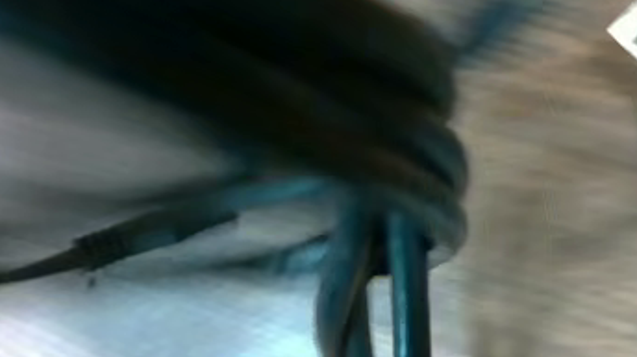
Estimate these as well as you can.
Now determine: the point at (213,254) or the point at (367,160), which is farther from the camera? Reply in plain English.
Checking the point at (213,254) against the point at (367,160), the farther from the camera turns out to be the point at (213,254).
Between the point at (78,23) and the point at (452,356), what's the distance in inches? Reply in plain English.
The distance of the point at (78,23) from the point at (452,356) is about 6.2 inches.
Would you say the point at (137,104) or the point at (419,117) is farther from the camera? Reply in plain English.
Out of the point at (137,104) and the point at (419,117), the one further from the camera is the point at (137,104).
